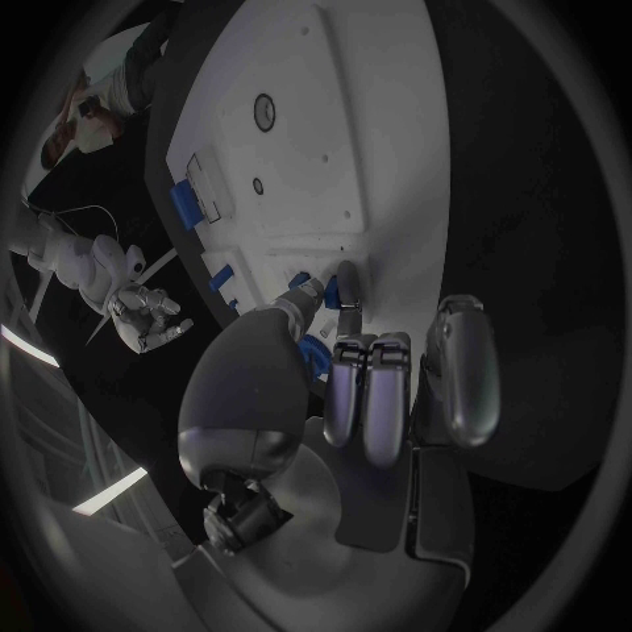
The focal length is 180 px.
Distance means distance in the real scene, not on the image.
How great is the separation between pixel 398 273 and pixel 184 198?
28.5 cm

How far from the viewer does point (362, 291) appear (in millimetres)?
135

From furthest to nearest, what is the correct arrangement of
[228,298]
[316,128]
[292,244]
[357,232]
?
1. [228,298]
2. [292,244]
3. [357,232]
4. [316,128]

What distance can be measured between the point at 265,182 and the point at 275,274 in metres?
0.083

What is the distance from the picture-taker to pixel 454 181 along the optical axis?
6.7cm

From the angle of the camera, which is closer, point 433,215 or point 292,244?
point 433,215

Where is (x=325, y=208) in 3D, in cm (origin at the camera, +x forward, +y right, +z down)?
(11.2, 0.5, -5.8)

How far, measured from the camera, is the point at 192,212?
210 millimetres

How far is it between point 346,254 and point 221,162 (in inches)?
6.27

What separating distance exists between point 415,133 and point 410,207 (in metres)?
0.034

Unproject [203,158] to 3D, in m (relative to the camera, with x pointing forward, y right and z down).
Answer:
(0.138, -0.122, -0.135)

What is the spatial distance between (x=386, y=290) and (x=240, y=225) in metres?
0.176

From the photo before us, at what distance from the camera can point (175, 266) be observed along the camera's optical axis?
1085 millimetres

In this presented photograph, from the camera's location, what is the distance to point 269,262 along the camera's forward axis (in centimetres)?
18.6

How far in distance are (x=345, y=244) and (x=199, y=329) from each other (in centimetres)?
139.9

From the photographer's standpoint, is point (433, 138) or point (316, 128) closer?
point (433, 138)

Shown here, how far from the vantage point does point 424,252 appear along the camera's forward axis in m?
0.098

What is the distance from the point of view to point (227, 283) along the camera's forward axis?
292 mm

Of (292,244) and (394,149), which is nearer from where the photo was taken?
(394,149)

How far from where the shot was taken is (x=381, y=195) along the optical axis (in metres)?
0.094

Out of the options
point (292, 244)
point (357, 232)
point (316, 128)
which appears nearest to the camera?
point (316, 128)

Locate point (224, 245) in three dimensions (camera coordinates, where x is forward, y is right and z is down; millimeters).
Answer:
(248, -145, -89)

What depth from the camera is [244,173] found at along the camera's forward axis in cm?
13.3
